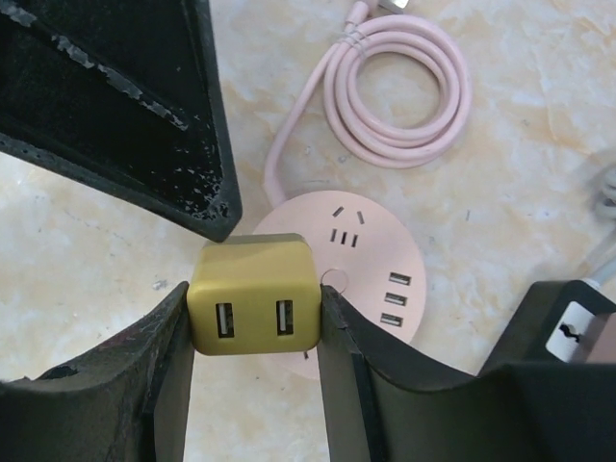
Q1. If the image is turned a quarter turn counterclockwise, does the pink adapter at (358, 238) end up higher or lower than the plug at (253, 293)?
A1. Higher.

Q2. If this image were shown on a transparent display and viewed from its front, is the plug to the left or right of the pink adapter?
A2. Left.

